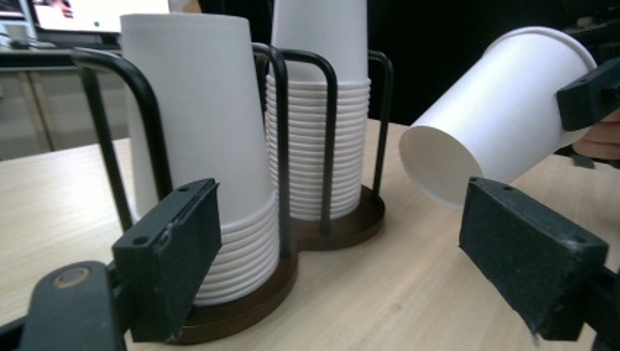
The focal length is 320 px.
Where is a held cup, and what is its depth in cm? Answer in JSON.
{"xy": [496, 117], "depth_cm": 14.9}
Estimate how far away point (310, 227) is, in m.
0.228
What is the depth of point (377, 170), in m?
0.254
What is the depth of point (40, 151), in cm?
125.9
